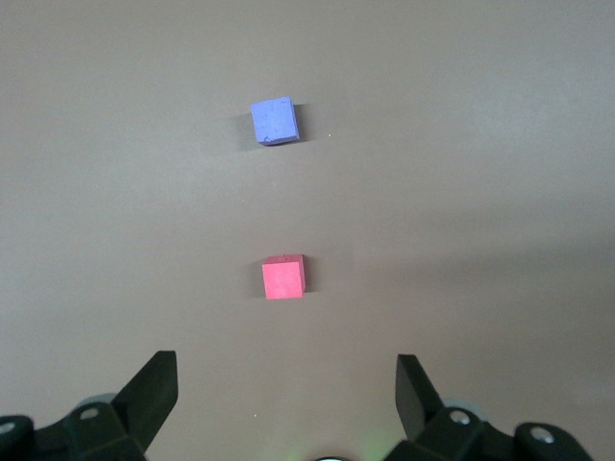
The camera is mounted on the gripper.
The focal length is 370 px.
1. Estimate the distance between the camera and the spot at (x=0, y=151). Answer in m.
About 0.650 m.
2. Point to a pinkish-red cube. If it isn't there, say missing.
(x=283, y=279)
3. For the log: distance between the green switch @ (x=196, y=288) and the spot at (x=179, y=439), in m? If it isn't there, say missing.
missing
